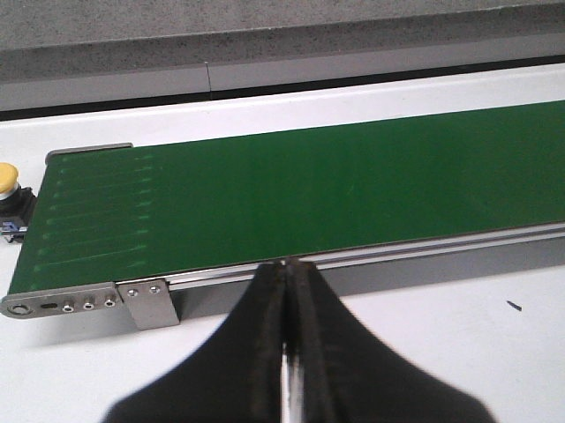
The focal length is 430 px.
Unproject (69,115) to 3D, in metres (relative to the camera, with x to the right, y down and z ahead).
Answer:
(-0.275, -0.099, 0.562)

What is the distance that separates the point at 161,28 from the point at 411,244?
1.268ft

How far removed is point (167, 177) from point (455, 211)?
9.77 inches

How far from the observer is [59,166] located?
0.396 meters

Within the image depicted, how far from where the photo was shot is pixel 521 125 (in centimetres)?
42.9

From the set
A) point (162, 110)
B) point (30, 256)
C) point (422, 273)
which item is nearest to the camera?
point (30, 256)

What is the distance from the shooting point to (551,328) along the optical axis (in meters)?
0.359

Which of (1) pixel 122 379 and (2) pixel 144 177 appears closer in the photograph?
(1) pixel 122 379

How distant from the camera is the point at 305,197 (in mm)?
369

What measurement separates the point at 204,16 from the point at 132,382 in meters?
0.420

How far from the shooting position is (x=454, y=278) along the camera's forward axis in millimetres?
393

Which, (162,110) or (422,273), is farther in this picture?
(162,110)

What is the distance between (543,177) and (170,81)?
0.433m

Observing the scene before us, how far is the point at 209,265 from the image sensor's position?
12.70 inches

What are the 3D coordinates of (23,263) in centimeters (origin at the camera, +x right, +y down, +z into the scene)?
(-19.3, 5.3, 32.4)

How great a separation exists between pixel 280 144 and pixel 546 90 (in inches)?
16.23

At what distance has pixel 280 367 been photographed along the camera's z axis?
73mm

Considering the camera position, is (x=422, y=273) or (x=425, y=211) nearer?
(x=425, y=211)

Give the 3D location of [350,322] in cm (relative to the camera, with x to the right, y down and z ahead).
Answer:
(1.3, 2.5, 8.2)

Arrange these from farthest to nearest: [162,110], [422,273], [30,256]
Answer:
1. [162,110]
2. [422,273]
3. [30,256]

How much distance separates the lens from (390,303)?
0.376 meters

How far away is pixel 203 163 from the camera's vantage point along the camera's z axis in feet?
1.309

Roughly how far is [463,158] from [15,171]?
40.3 centimetres
